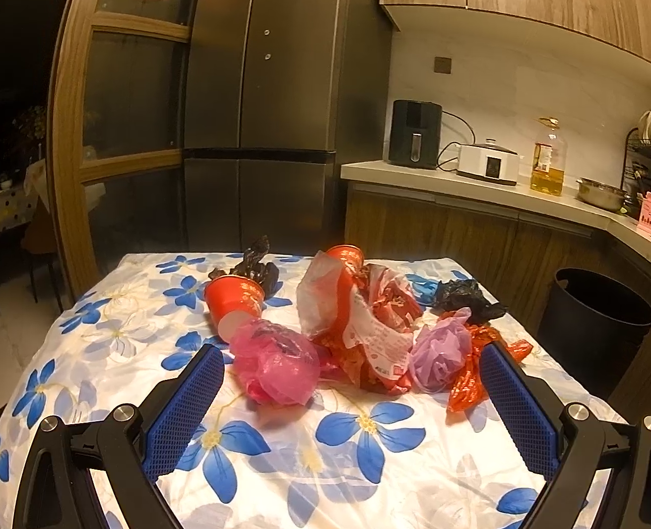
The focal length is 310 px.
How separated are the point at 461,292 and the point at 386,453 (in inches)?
10.36

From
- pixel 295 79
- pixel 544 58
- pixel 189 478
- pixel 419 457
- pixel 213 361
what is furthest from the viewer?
pixel 544 58

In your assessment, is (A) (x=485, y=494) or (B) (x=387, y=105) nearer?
(A) (x=485, y=494)

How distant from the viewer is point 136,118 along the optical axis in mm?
1052

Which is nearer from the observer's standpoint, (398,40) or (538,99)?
(538,99)

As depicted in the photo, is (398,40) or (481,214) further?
(398,40)

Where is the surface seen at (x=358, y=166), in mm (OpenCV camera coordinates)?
(116, -355, 1082)

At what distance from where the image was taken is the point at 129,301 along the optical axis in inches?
16.59

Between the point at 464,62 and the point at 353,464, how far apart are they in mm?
1657

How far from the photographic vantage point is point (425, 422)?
0.269 meters

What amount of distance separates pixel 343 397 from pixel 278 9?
1178 millimetres

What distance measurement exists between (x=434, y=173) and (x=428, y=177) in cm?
18.8

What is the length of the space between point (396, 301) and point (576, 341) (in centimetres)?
30.7

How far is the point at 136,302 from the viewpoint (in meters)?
0.423

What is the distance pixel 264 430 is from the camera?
0.249m

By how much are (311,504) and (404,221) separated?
981 millimetres

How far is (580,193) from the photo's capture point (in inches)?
41.58

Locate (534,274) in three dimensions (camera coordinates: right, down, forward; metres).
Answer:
(0.728, 0.038, 0.916)

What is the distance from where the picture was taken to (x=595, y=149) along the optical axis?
1.033 metres

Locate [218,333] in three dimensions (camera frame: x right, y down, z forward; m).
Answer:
(-0.129, 0.082, 0.355)

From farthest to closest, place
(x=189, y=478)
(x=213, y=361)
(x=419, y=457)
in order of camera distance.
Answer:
(x=419, y=457), (x=189, y=478), (x=213, y=361)

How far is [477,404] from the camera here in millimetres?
288

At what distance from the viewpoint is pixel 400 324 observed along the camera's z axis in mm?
378
